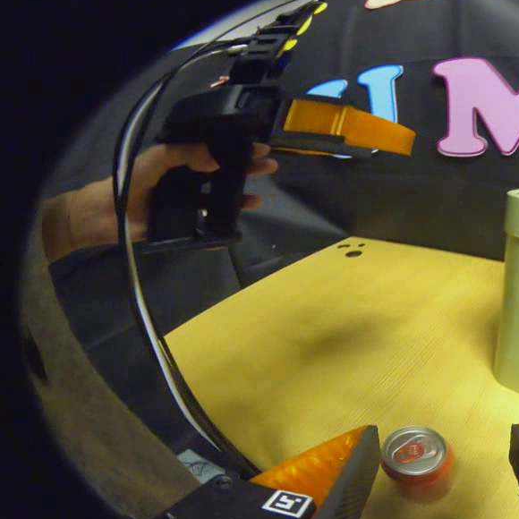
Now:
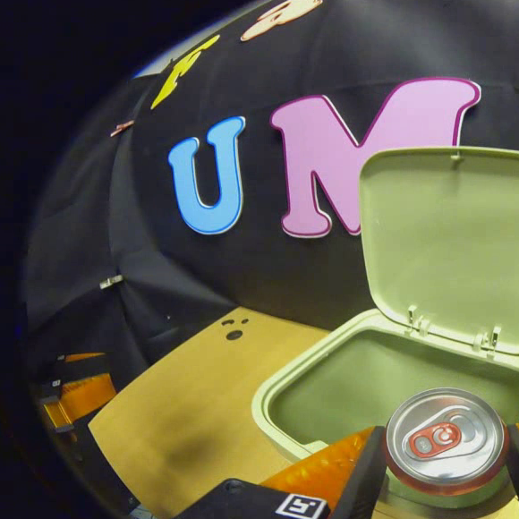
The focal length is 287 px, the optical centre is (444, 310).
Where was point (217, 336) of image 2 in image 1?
[335, 255]
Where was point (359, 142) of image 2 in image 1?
[515, 92]
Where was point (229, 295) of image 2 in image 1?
[343, 225]
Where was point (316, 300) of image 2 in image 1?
[454, 216]
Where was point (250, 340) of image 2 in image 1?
[369, 258]
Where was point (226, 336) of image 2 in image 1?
[345, 254]
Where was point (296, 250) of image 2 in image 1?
[442, 170]
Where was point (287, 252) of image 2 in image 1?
[431, 172]
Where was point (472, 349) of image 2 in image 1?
out of view
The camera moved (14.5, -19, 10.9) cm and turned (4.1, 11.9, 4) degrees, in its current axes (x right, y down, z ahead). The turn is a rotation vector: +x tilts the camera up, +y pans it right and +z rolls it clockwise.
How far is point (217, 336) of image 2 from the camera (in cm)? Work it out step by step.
Same point in image 1: (335, 255)
Lens distortion: too large to triangulate
Estimated depth ≈ 62.0 cm
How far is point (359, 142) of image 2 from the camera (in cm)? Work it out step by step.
Same point in image 1: (515, 92)
Lens distortion: too large to triangulate
Estimated depth ≈ 33.7 cm
